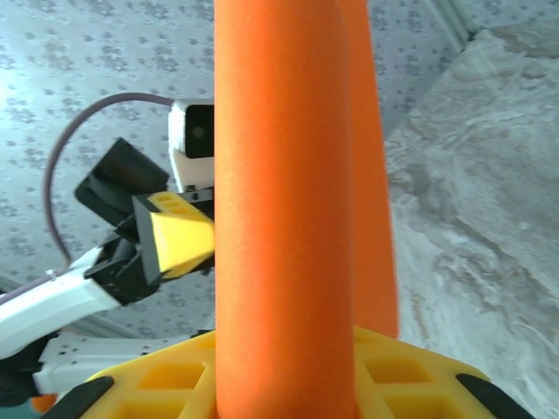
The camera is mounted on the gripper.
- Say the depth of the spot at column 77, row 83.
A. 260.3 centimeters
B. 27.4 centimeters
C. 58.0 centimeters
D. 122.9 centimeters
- C
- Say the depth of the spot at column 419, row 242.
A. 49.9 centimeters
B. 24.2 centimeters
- A
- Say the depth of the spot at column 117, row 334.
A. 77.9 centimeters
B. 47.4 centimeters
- A
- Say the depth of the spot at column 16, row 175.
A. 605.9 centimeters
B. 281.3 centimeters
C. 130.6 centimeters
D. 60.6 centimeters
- D
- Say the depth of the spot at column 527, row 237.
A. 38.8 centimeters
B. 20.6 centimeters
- A
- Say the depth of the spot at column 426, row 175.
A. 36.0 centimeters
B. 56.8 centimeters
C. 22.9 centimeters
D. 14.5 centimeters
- B
